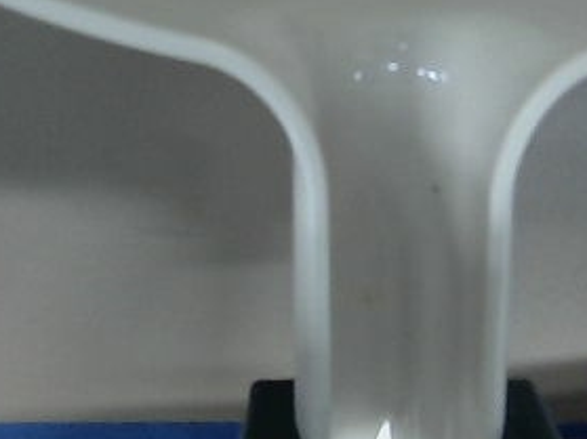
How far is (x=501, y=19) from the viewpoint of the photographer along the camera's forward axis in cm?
14.8

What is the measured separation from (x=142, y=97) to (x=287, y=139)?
0.032m

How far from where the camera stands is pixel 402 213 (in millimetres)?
148

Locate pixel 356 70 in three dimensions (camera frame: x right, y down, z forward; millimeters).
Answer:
(10, -23, 150)

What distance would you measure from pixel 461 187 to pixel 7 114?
10.8 centimetres

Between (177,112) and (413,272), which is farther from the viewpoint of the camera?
(177,112)

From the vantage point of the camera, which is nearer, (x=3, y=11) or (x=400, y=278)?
(x=400, y=278)

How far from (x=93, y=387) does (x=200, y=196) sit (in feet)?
0.191

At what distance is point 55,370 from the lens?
0.238m

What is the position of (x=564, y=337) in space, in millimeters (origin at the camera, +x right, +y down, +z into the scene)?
(66, 29, 238)

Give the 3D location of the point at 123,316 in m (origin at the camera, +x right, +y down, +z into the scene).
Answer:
(-0.040, 0.023, 0.231)

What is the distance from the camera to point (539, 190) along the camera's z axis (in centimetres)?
22.0

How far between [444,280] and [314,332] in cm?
2.1

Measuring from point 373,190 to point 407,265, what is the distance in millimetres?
12

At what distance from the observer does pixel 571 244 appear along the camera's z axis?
0.226 metres

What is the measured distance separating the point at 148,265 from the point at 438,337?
0.318 ft

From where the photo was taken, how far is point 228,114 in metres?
0.209

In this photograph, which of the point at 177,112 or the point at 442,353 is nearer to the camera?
the point at 442,353

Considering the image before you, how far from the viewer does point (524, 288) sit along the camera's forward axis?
0.231 meters

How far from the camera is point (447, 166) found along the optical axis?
14.5cm

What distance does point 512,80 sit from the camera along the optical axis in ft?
0.451
